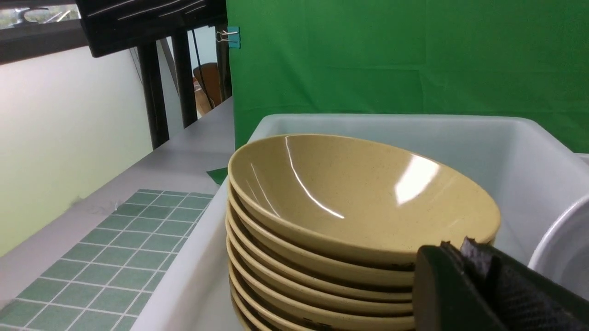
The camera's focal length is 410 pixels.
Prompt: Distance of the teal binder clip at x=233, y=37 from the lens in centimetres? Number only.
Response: 62.9

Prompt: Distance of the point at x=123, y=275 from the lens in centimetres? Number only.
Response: 48.6

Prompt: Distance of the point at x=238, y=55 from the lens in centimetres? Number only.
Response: 63.9

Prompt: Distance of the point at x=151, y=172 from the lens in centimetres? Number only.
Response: 75.8

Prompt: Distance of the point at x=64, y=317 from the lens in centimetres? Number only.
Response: 42.7

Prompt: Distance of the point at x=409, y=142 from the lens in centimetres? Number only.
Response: 59.9

